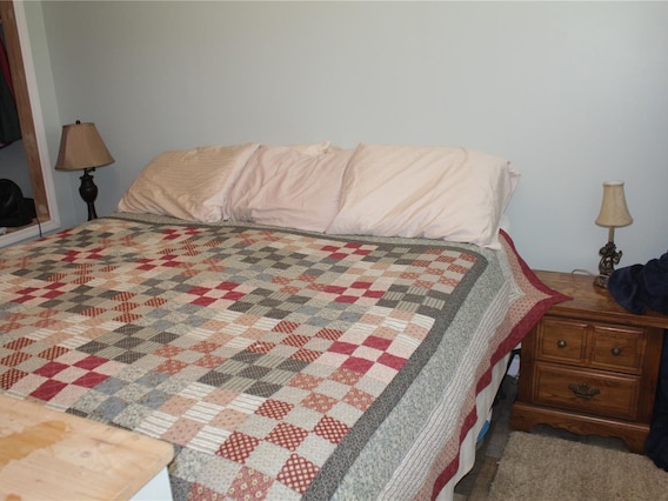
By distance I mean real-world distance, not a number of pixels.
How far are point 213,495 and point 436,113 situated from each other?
194cm

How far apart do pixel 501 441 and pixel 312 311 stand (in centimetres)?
108

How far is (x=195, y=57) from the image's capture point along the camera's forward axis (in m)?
2.94

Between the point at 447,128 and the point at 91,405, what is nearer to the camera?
the point at 91,405

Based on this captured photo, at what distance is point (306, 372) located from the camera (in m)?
1.26

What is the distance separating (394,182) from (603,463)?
1247 millimetres

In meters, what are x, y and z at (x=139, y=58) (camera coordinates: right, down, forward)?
(-1.02, -1.01, 3.11)

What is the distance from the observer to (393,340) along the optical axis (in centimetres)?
141

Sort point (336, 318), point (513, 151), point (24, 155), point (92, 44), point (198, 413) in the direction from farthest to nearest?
point (24, 155)
point (92, 44)
point (513, 151)
point (336, 318)
point (198, 413)

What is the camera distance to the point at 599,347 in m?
2.06

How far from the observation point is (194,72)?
2.97 meters

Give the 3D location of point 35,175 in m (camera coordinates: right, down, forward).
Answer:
(-1.74, -0.44, 3.45)

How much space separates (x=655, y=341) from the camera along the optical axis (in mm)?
1986

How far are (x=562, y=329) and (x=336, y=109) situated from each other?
4.46ft

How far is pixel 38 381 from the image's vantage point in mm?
1271

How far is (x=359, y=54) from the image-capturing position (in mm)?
2572

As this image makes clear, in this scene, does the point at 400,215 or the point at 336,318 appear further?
the point at 400,215

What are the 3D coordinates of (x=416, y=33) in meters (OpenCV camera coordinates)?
(0.34, -0.90, 2.44)

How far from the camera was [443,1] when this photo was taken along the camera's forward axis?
2.37m

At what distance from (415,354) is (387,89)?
1.51 metres

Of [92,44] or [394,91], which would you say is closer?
[394,91]

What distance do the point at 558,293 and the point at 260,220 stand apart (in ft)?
3.98

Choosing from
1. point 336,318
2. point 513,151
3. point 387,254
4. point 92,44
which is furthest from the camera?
point 92,44
